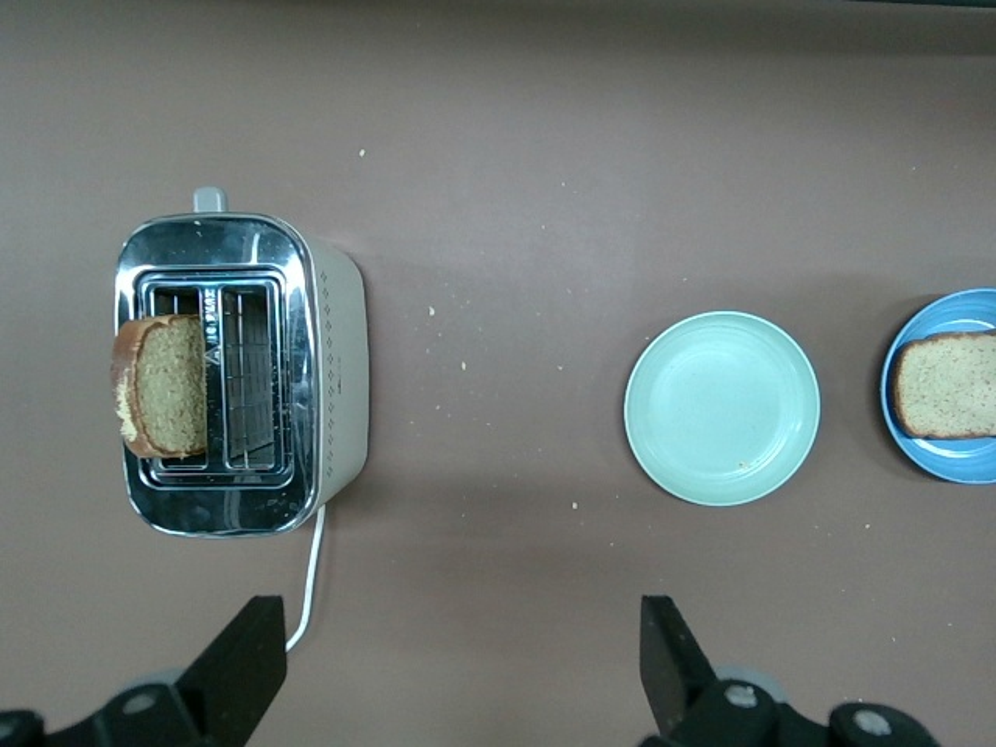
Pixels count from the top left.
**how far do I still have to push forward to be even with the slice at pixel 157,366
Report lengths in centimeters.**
It's 26.7 cm.

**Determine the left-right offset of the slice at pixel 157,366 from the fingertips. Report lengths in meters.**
I'd say 0.235 m left.

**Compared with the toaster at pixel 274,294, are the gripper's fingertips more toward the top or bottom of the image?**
The gripper's fingertips are nearer the bottom of the image than the toaster at pixel 274,294.

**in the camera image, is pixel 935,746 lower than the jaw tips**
Yes.

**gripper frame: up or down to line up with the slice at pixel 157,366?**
Move up.

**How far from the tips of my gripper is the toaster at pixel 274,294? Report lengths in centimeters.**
About 34.9 cm from the toaster at pixel 274,294.

